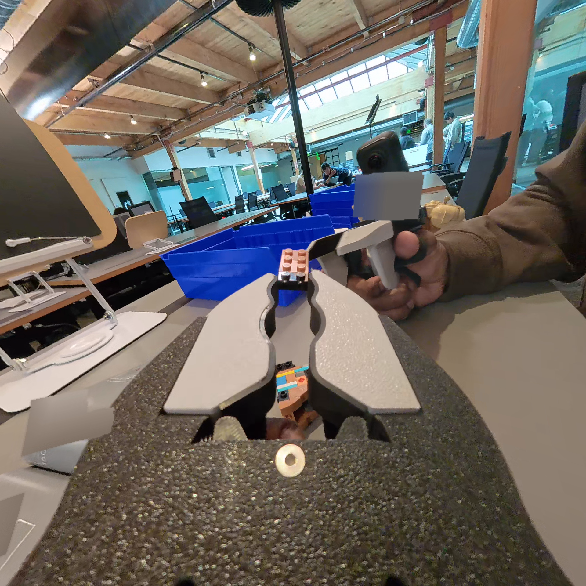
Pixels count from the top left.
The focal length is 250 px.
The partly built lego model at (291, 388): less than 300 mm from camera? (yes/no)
Yes.
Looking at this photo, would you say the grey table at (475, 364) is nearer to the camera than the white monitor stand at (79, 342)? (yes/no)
Yes.
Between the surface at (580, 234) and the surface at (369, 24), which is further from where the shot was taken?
I think the surface at (369, 24).
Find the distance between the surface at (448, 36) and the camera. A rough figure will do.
4600 mm from the camera.
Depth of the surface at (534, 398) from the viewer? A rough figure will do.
178 mm or so.
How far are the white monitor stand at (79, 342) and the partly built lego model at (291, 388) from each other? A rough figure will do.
That's roughly 427 mm.
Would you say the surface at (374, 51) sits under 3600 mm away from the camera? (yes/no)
No.
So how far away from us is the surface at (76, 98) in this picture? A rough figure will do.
It's 4100 mm away.
